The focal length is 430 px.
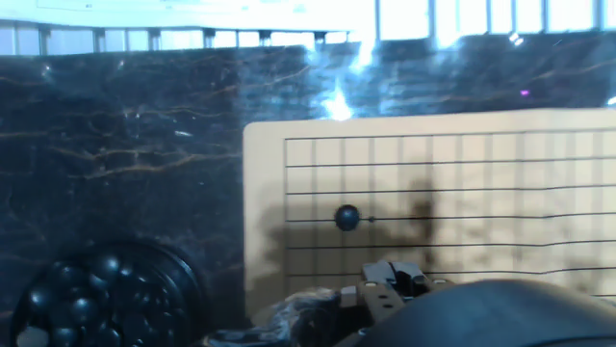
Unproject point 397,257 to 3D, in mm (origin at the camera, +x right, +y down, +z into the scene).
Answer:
(68, 67, 360)

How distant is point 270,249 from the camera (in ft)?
1.181

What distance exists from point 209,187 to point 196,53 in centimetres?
10.9

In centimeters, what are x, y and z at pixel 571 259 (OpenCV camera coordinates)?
(21.2, 6.9, 36.1)

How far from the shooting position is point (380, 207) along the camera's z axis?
35.9 cm

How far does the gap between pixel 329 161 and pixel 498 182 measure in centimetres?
13.9

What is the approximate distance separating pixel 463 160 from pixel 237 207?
0.622 feet

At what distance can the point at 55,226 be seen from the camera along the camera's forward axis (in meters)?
0.359

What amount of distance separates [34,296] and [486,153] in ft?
1.173

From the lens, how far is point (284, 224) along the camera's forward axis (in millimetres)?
359

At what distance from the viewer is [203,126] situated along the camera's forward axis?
35.6 centimetres

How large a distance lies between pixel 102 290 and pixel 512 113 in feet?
1.128

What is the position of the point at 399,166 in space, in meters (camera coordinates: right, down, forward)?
(0.070, -0.008, 0.357)

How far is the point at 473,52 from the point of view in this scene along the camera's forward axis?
35.5 centimetres

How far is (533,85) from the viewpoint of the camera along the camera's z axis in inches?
14.00

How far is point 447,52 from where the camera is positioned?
1.164 feet

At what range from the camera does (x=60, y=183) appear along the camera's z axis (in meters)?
0.358

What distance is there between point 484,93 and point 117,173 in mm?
306
